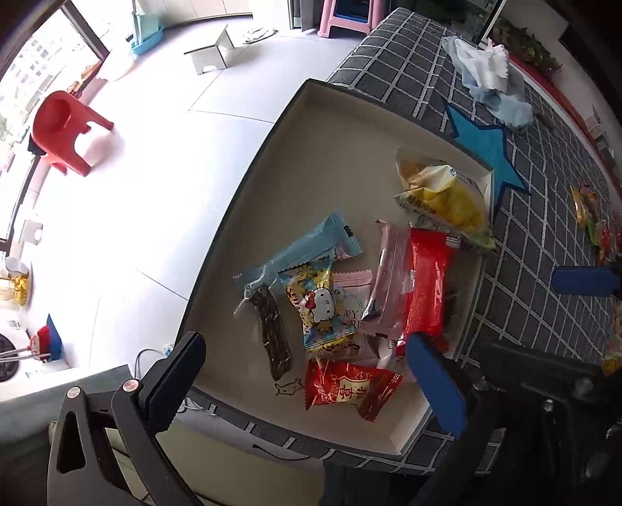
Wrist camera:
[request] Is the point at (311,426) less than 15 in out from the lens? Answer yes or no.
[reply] Yes
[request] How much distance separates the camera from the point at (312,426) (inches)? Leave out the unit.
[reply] 6.3
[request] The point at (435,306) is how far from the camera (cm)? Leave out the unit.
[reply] 14.8
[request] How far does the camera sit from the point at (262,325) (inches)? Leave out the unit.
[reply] 6.3
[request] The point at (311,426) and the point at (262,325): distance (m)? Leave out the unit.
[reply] 0.094
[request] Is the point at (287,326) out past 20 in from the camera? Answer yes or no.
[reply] No
